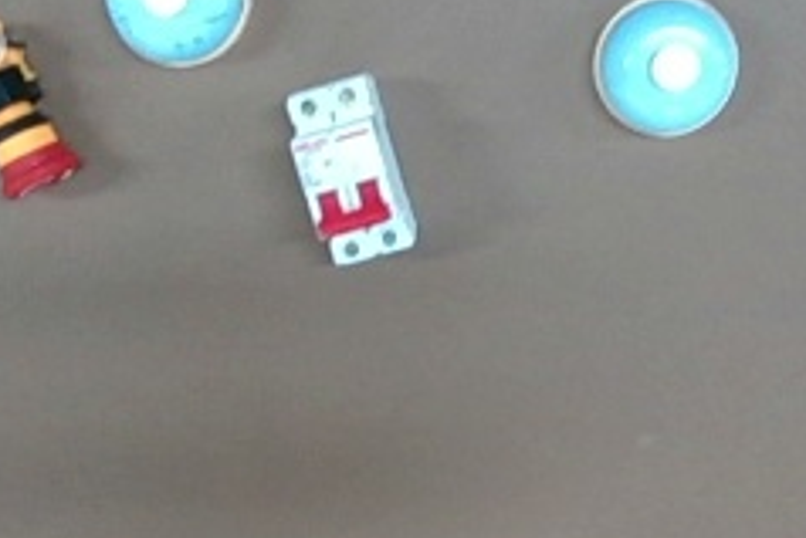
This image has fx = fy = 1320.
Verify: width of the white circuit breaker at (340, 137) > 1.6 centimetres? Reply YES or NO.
YES

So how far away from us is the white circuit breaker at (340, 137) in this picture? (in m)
0.548 metres

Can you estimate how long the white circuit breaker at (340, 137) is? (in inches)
3.0 inches

